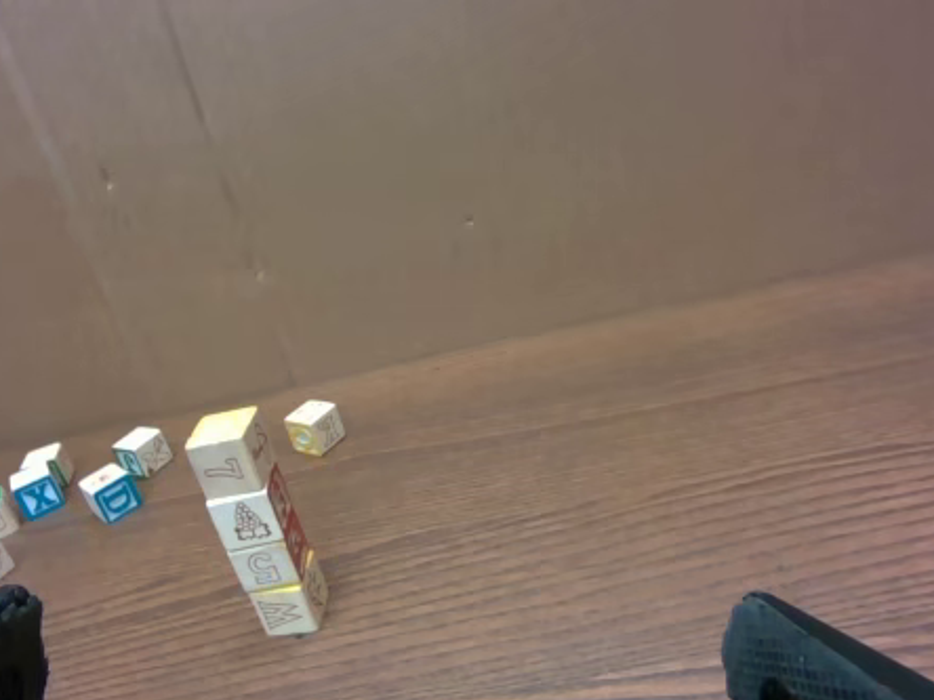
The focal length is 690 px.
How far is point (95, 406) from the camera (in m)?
0.687
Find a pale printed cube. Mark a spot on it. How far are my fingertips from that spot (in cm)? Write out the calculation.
Where the fingertips would meet: pixel (398, 626), depth ≈ 9.5 cm
Pale printed cube: pixel (291, 606), depth ≈ 34.9 cm
Forward = object depth - fingertip depth = 34.9 - 9.5 = 25.4 cm
Right of the fingertips ≈ -5.5 cm
Down from the fingertips ≈ 8.4 cm
Straight-line distance = sqrt(forward^2 + right^2 + down^2) = sqrt(25.4^2 + (-5.5)^2 + 8.4^2) = 27.3 cm
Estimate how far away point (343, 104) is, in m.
0.544
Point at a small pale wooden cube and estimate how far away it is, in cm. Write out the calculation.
Position in the image: (314, 427)
Edge pixels: (290, 440), (339, 416)
Span in pixels = sqrt((339 - 290)^2 + (440 - 416)^2) = 55 px
Physical span ≈ 4.2 cm
Distance = focal length * physical span / span in pixels = 690 * 4.2 / 55 = 52.7 cm
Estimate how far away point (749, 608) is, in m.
0.090
